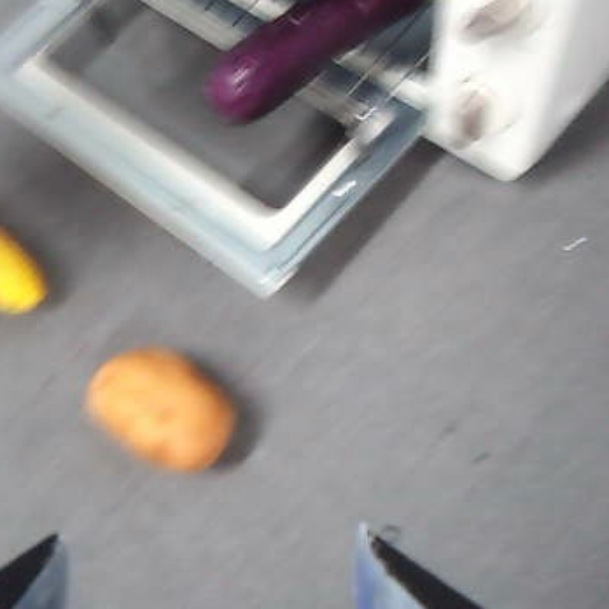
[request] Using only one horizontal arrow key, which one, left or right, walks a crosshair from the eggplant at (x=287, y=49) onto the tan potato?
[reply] left
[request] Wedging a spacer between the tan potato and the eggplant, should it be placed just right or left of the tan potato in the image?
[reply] right
